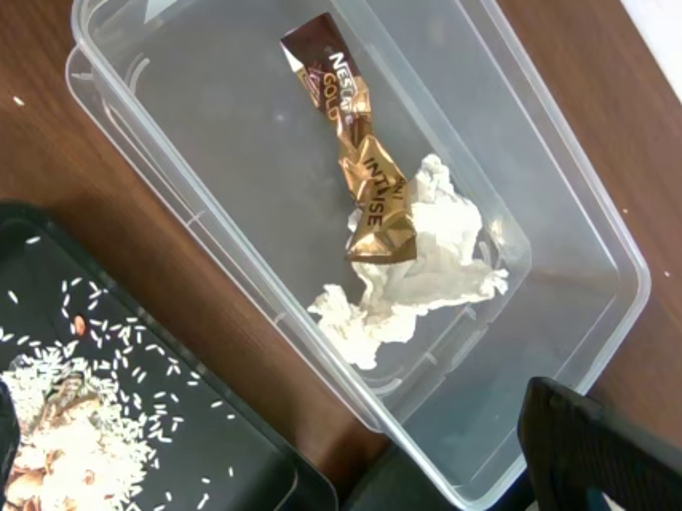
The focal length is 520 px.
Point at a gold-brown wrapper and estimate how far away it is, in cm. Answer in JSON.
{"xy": [355, 152], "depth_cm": 32.3}
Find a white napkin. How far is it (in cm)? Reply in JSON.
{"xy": [424, 262], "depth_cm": 34.1}
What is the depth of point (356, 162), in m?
0.32
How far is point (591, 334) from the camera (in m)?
0.31
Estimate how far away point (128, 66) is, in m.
0.30
